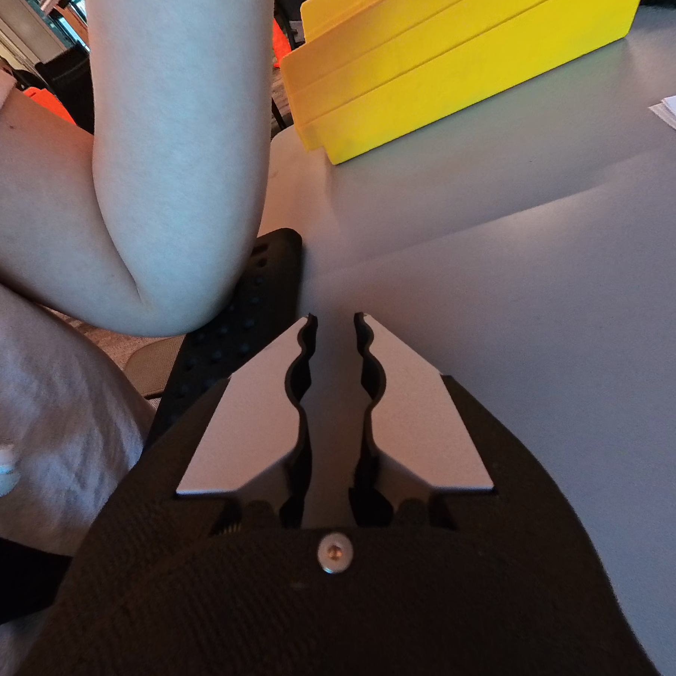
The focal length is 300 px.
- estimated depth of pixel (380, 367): 4 inches
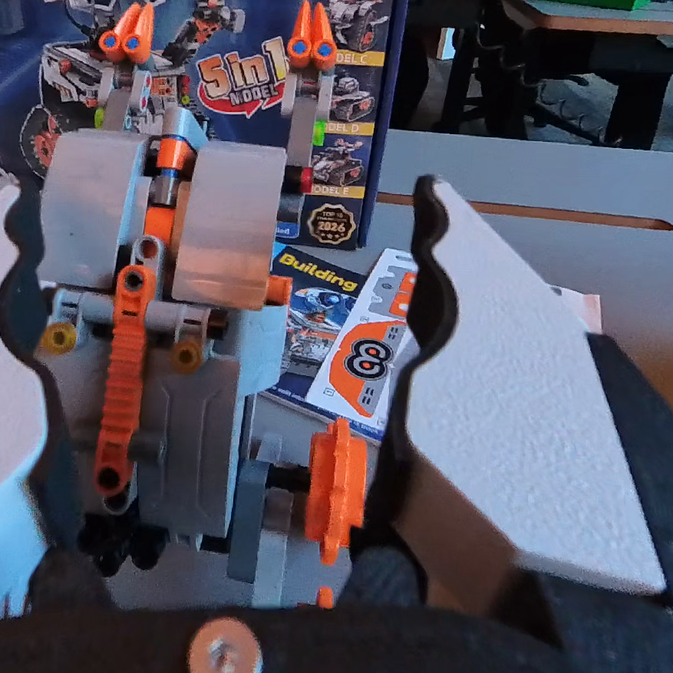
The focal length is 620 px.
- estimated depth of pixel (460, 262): 4 inches
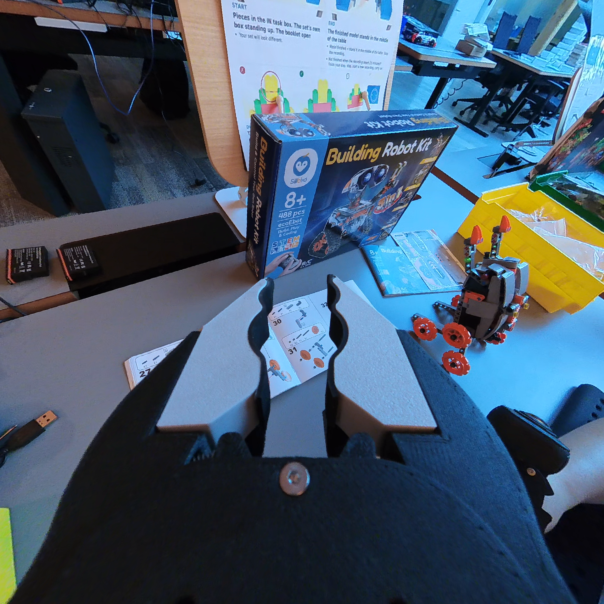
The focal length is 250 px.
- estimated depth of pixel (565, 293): 19 inches
